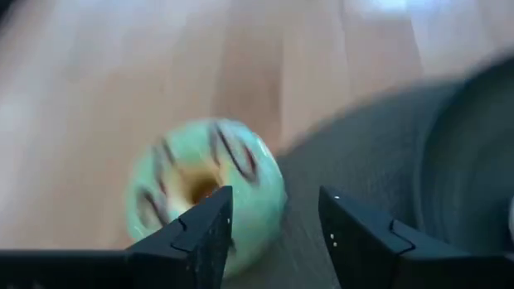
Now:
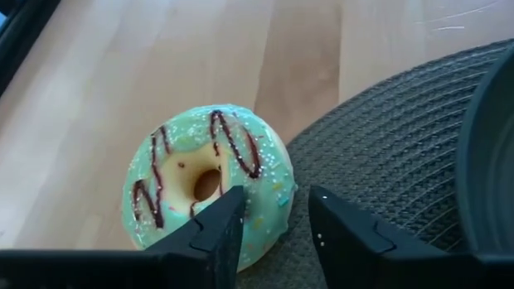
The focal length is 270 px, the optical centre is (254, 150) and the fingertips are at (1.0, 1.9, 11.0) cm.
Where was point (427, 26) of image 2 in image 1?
[351, 65]
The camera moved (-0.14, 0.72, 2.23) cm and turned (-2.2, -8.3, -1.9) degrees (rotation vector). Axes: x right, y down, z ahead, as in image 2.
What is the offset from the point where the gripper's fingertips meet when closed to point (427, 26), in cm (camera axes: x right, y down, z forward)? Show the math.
In image 1: (351, 65)
Lens distortion: small, but the parallax is too slight for a reliable depth
Depth by eye ≈ 15.3 cm
Right of the camera ≈ 10.0 cm
Down from the camera ≈ -7.2 cm
From the fingertips = (right, down, depth) − fingertips = (10.0, -7.2, 15.3) − (1.0, 1.9, 11.0) = (9.0, -9.1, 4.3) cm
Would the fingertips close on that exact spot? no
